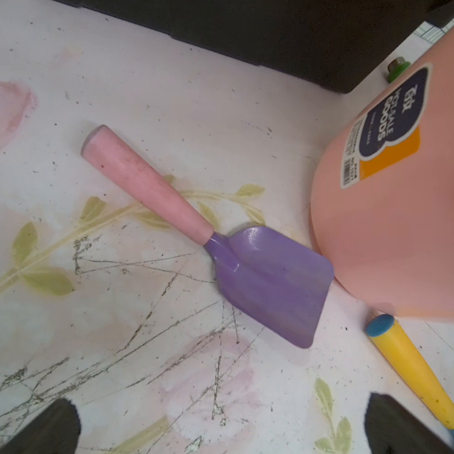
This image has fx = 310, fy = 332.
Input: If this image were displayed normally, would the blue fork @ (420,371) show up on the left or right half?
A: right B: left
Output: A: right
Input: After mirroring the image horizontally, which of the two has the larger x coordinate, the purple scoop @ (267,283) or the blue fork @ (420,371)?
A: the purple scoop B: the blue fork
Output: A: the purple scoop
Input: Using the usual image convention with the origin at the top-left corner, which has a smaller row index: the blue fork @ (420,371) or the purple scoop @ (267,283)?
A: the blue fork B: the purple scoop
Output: B: the purple scoop
